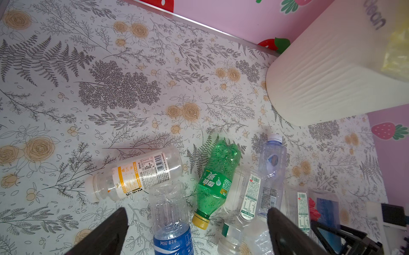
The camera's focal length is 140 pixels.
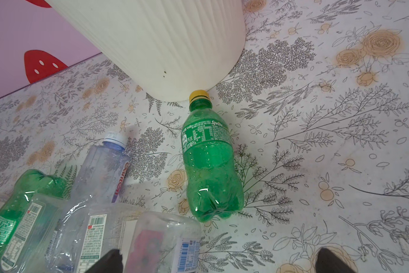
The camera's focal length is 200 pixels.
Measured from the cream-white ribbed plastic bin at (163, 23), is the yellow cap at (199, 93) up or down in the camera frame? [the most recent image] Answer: down
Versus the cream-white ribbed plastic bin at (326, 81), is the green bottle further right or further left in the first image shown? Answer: left
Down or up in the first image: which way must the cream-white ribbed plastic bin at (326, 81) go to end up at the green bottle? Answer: down
